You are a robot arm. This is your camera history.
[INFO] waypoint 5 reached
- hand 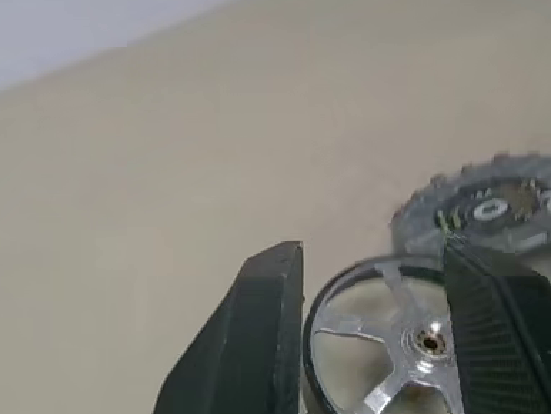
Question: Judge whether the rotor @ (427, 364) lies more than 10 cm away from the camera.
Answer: yes

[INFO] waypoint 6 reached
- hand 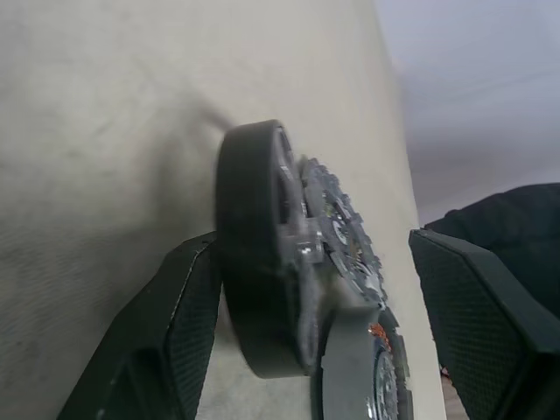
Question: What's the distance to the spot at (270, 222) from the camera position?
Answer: about 7.9 cm

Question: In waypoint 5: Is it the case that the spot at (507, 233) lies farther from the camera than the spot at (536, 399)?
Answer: yes

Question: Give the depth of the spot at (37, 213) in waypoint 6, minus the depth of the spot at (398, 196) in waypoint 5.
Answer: -22.3 cm

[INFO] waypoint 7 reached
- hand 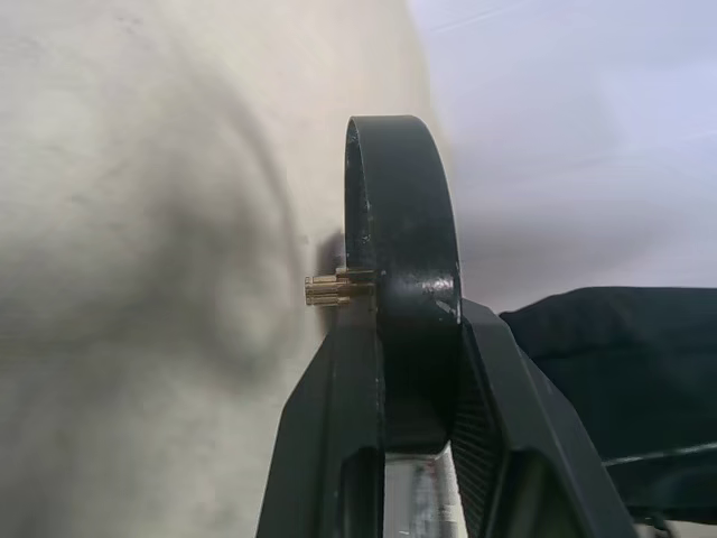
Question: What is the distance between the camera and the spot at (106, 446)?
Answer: about 9.1 cm

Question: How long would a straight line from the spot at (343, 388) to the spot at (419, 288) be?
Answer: about 2.1 cm

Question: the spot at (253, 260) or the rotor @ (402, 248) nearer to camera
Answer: the rotor @ (402, 248)

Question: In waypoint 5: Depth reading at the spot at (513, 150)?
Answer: about 30.7 cm

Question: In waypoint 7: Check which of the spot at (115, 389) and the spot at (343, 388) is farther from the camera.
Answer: the spot at (115, 389)

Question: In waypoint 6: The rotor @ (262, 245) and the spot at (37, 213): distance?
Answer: about 4.7 cm

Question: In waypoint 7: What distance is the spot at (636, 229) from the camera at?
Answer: about 88.0 cm

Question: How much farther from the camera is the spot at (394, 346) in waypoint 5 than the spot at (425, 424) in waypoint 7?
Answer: 12.2 cm

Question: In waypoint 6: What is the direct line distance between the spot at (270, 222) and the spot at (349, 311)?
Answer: about 13.0 cm

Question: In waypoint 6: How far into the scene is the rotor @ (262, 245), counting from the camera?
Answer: about 7.8 cm

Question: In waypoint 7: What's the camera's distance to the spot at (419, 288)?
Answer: about 7.4 cm

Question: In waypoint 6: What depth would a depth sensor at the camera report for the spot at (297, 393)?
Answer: about 15.1 cm

